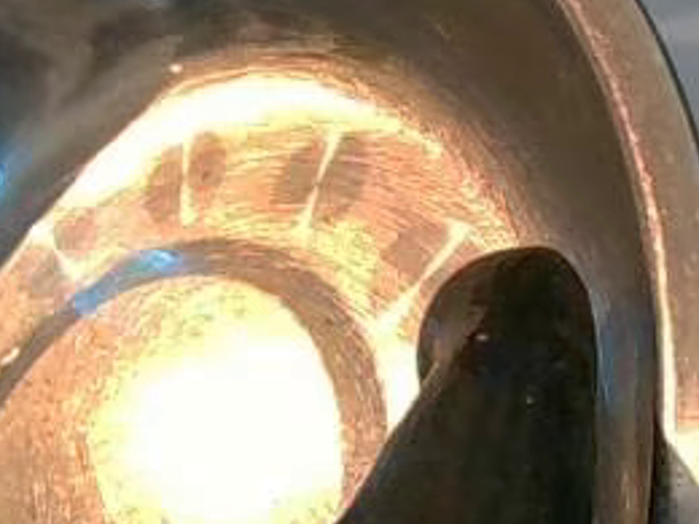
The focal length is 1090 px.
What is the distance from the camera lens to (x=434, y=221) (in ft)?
0.429

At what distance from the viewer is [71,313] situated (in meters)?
0.164

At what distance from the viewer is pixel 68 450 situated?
0.497 ft

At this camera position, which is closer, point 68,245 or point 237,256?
point 237,256

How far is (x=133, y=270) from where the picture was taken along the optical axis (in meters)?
0.160

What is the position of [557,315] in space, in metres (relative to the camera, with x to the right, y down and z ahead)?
(0.015, 0.004, 0.077)

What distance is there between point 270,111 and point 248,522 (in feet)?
0.186

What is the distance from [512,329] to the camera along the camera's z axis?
75 mm

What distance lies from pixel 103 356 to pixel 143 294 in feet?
0.033

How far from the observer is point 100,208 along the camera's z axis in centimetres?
16.9

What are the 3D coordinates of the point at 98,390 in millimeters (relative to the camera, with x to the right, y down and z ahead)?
(-33, 17, 154)

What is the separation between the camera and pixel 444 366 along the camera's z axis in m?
0.076

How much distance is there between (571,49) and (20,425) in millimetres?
102

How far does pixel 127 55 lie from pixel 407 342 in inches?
2.62

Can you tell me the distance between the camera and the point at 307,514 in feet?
0.410

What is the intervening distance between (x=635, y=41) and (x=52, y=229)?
0.367 ft

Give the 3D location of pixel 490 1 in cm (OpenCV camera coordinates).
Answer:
(1.5, -2.8, 11.3)

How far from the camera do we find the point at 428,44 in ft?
0.426

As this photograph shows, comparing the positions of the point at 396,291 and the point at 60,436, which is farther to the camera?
the point at 60,436

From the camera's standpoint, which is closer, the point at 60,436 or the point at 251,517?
the point at 251,517

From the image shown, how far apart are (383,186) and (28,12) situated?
0.201ft
